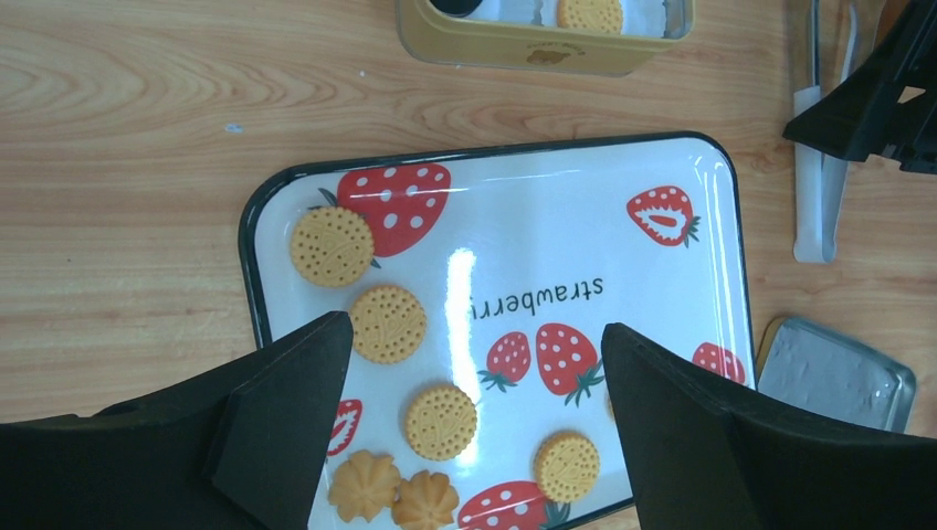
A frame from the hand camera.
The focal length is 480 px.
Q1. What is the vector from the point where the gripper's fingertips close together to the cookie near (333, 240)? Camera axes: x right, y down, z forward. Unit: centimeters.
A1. (-8.4, -3.6, 13.0)

